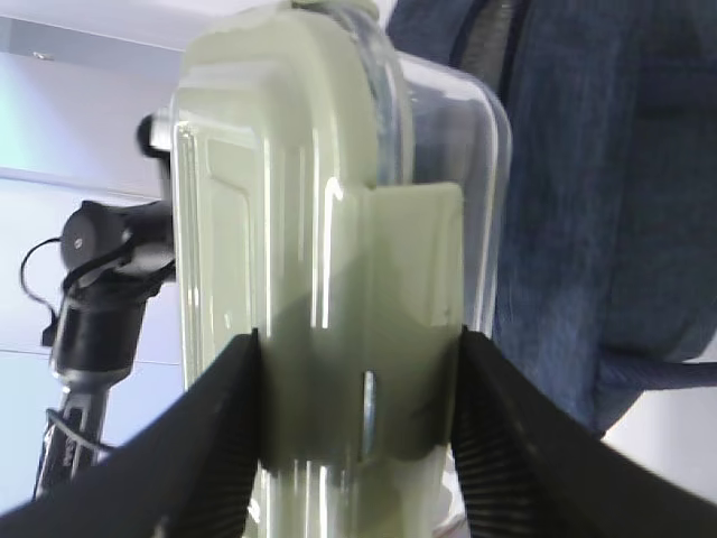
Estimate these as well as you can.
Work out how much farther the surface at 325,56 lies from the camera than the surface at 77,483 does. (in cm) Answer: 3.0 centimeters
Tell me the distance from the viewpoint to the surface at 335,107. (in cm) Answer: 9.3 centimeters
Let me know the depth of the surface at 234,172. (in cm) Answer: 11.8 centimeters
Compare the depth of the surface at 398,499 and the surface at 198,404; which is closer to the camera? Answer: the surface at 198,404
More than 6 centimeters between the camera and the surface at 307,120? Answer: yes
Tell me how far it is between the surface at 234,172 and the surface at 307,120. (in cm) Answer: 3.0 centimeters
